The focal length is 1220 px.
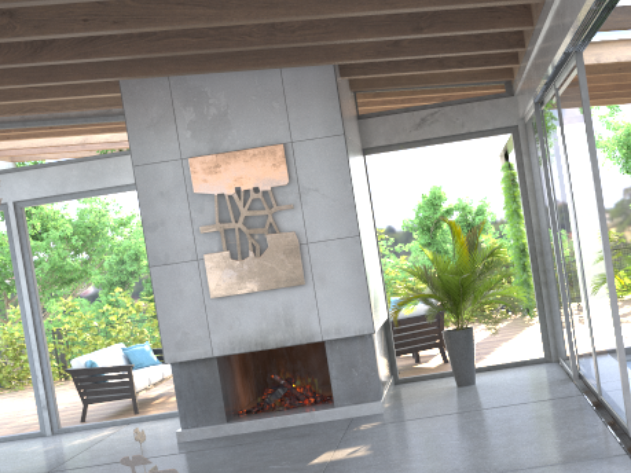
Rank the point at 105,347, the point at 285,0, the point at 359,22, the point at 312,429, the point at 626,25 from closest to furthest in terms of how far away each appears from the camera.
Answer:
the point at 285,0
the point at 359,22
the point at 312,429
the point at 626,25
the point at 105,347

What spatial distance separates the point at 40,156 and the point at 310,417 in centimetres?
473

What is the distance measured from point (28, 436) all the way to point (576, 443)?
7.70 m

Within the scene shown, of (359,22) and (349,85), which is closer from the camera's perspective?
(359,22)

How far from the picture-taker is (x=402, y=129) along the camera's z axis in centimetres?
1365

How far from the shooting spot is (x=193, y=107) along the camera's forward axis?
11.8 m

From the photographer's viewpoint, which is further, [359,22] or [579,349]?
[579,349]

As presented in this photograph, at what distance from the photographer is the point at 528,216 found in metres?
13.5

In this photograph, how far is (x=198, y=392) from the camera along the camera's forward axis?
11945 millimetres

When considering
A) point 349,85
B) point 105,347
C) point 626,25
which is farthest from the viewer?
point 105,347

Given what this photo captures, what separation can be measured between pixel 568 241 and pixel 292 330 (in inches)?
109

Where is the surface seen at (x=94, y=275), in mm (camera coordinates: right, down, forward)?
(-2493, 452, 14127)

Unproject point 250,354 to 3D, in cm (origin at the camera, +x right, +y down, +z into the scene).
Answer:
(-72, 132, 1374)

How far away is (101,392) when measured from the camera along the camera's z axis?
1413 cm

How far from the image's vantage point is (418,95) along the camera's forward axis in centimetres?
1368

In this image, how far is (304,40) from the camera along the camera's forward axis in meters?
9.87

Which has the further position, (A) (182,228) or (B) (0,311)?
(B) (0,311)

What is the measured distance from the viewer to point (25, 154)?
559 inches

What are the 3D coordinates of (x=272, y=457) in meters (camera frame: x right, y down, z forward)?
(-0.35, 1.82, 10.08)

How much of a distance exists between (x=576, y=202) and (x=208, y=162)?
3683 millimetres

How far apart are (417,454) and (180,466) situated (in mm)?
2292

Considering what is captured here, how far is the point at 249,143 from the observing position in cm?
1173

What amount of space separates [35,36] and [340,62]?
307 centimetres
